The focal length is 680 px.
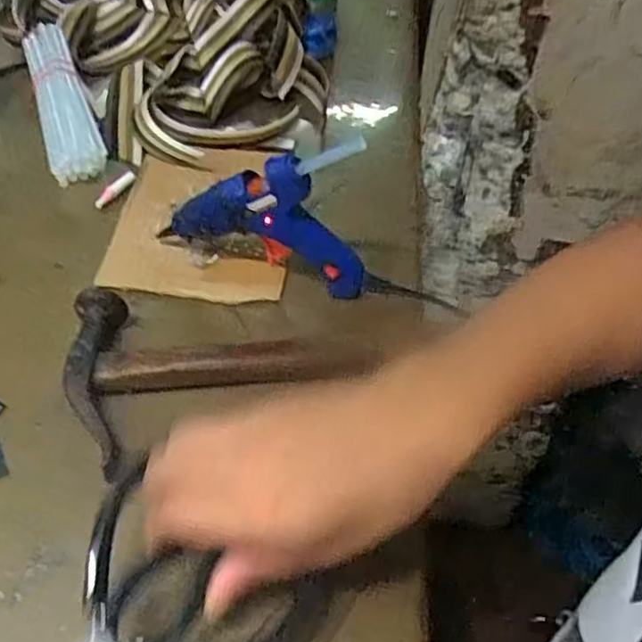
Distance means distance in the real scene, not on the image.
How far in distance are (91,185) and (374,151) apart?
9.13 inches

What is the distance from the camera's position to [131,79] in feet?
1.975

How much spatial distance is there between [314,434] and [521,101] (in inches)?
12.42

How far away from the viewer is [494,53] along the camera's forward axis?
0.462 m

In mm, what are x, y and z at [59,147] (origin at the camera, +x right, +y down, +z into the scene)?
(-205, -134, 523)

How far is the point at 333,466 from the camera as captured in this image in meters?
0.257

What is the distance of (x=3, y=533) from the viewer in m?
0.334

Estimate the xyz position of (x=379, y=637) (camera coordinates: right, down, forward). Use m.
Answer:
(0.027, 0.151, 0.316)

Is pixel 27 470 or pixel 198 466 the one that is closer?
pixel 198 466

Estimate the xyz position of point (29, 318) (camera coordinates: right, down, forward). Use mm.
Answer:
(-192, -1, 435)

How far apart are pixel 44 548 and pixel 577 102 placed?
16.85 inches

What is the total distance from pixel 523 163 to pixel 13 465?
40.0cm

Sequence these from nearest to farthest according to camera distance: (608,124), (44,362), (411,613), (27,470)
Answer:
1. (411,613)
2. (27,470)
3. (44,362)
4. (608,124)

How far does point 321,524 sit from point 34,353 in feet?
0.818

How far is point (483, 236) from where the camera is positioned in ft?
1.858

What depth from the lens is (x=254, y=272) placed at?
47.4 centimetres

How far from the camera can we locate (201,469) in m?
0.265

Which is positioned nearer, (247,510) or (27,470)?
(247,510)

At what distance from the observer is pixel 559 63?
453mm

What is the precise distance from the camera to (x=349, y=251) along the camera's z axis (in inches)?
17.78

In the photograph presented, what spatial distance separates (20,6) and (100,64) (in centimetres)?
8.4

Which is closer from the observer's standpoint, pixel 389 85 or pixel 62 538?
pixel 62 538

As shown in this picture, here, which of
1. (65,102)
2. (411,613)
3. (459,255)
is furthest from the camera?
(459,255)
